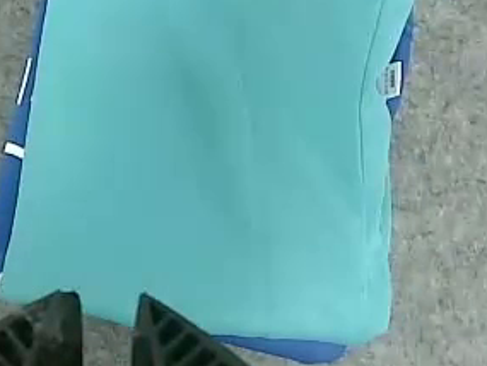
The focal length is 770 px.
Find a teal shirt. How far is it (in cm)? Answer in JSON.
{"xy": [226, 122], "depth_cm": 28.7}
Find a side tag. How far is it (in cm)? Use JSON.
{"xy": [388, 82], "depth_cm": 29.8}
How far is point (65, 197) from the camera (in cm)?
28.2
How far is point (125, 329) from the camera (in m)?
0.316
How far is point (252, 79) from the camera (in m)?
0.290
